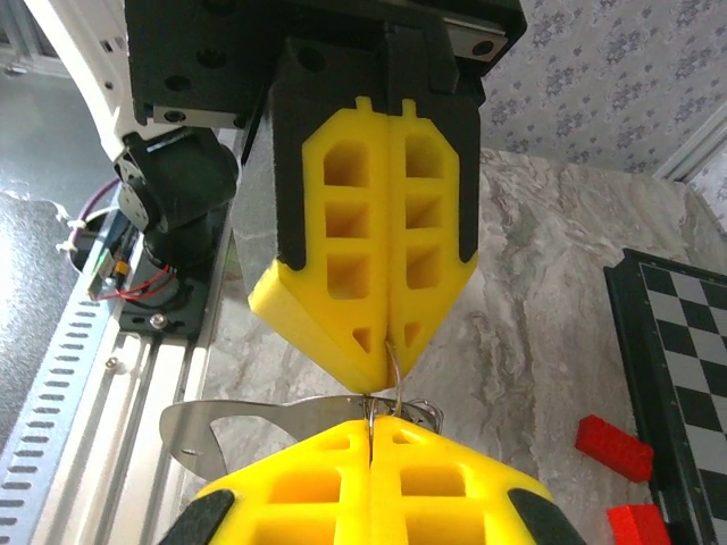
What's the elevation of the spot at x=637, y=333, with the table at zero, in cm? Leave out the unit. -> 2.8
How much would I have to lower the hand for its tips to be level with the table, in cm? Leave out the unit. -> 29.6
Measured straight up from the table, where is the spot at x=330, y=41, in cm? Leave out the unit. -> 33.9
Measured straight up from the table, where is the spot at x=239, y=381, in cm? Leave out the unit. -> 0.0
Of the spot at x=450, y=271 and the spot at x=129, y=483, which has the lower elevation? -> spot at x=129, y=483
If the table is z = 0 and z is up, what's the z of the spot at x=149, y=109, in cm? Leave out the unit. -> 30.9
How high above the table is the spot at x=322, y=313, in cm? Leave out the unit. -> 31.0
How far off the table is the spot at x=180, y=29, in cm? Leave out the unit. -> 33.9
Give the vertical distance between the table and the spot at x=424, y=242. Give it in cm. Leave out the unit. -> 31.5
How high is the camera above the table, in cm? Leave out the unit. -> 39.0
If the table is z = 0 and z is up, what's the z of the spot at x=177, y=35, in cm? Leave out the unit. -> 33.7
